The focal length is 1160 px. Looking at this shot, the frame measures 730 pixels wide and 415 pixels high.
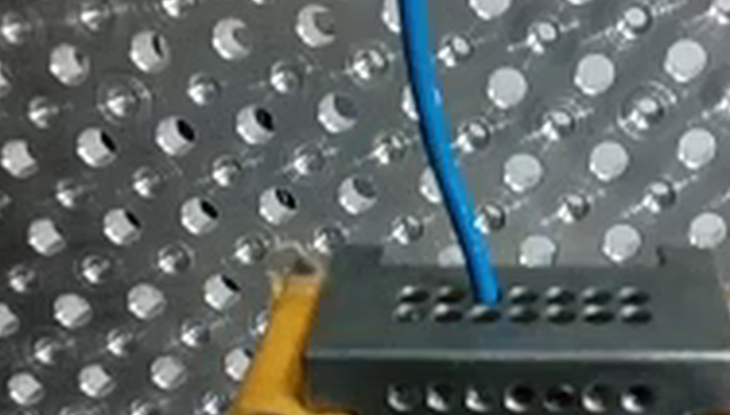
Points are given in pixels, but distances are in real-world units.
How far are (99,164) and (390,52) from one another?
0.257 ft

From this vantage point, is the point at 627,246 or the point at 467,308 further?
the point at 627,246

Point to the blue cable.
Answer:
(425,63)

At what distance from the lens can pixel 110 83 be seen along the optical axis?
0.930 ft

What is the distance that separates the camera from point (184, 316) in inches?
11.83

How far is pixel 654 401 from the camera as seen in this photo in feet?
0.36

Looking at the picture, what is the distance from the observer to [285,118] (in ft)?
0.91

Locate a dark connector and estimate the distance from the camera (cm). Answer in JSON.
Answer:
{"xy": [514, 343], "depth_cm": 11.3}

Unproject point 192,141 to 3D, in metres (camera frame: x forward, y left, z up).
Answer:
(0.288, 0.041, 0.016)

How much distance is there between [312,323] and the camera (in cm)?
12.1

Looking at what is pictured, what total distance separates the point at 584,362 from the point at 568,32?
0.15 m

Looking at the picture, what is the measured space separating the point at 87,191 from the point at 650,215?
13.7cm

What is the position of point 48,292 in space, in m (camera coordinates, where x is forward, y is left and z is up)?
(0.307, 0.079, -0.022)

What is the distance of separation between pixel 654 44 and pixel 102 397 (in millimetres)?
169

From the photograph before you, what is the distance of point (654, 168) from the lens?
258mm

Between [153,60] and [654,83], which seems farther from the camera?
[153,60]

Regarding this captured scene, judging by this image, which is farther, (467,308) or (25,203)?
(25,203)

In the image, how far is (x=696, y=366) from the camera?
4.27 inches

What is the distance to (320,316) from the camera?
121 millimetres
